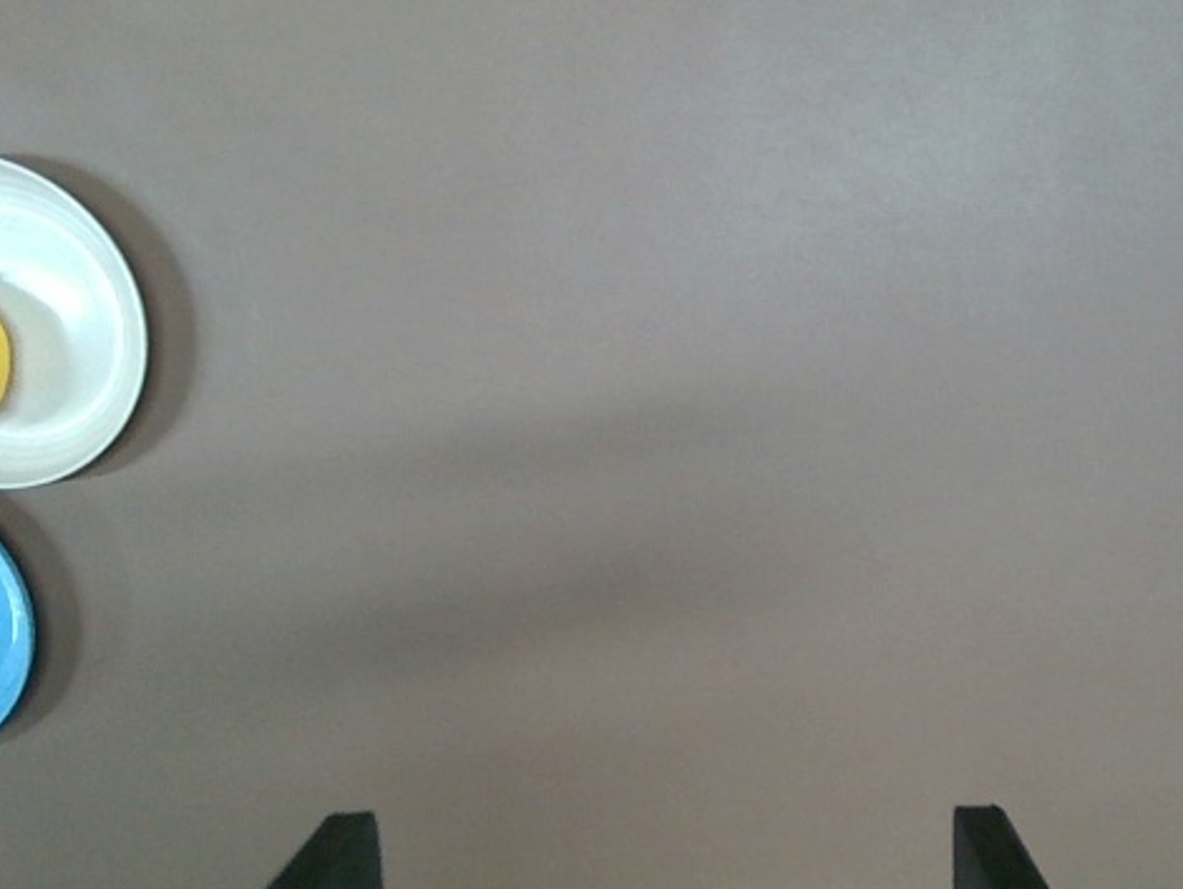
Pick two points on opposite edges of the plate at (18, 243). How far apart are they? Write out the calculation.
True size ≈ 18.8 cm
Edges: (35, 175), (35, 484)
Size in the image = 484 − 175 = 309 px
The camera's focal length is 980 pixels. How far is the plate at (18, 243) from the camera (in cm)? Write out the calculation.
Distance from the camera = focal length × true size / size in the image = 980 × 18.8 / 309 = 59.6 cm
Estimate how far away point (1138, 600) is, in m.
0.62
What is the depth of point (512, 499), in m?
0.62
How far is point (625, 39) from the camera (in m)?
0.56
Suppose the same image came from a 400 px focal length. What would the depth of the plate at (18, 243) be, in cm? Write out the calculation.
Distance from the camera = focal length × true size / size in the image = 400 × 18.8 / 309 = 24.3 cm
